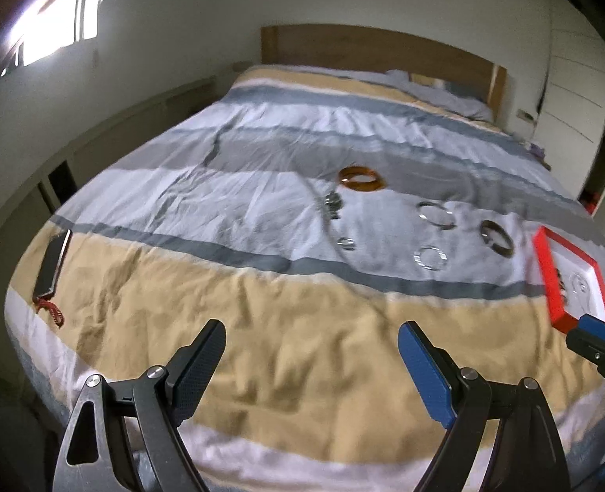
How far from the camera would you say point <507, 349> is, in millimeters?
171 millimeters
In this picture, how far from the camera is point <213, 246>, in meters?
0.284 meters
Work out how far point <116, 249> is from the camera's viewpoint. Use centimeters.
27.5 centimeters
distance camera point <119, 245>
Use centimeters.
28.0 centimeters
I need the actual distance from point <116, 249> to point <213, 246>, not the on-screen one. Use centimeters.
16.0 centimeters
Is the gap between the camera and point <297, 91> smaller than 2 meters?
yes
